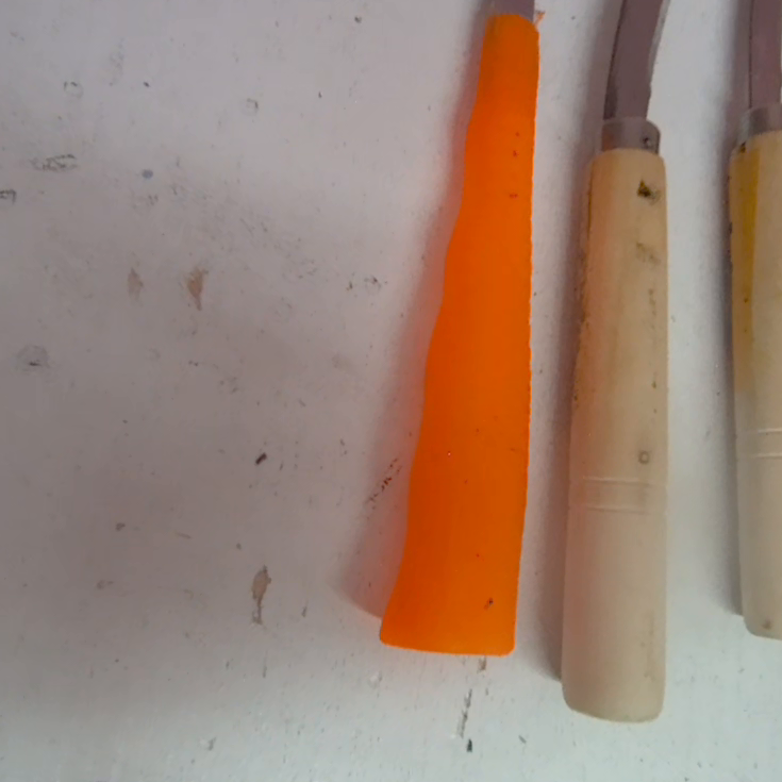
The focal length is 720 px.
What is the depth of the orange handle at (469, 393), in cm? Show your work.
Actual size ~ 14.2 cm
Edges: (446, 651), (505, 15)
Size in pixels = sqrt((505 - 446)**2 + (651 - 15)**2) = 639 px
Depth = focal length * actual size / size in pixels = 720 * 14.2 / 639 = 16.0 cm
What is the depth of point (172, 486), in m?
0.149
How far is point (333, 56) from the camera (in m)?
0.168
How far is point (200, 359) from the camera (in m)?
0.152
